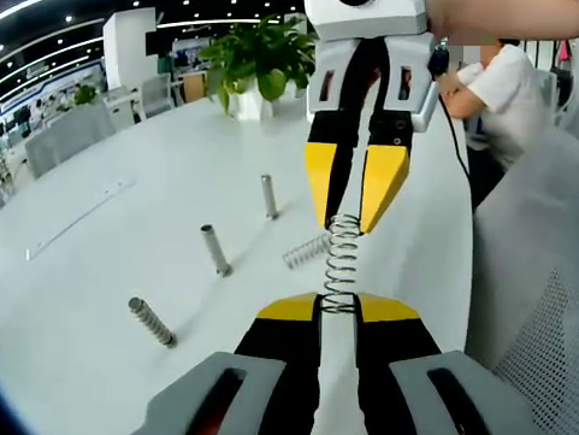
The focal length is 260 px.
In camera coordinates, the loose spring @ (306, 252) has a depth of 25.9 centimetres.
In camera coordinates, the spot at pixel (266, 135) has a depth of 57.8 centimetres.
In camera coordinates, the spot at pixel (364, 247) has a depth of 26.1 centimetres.
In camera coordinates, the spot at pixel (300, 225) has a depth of 30.2 centimetres.
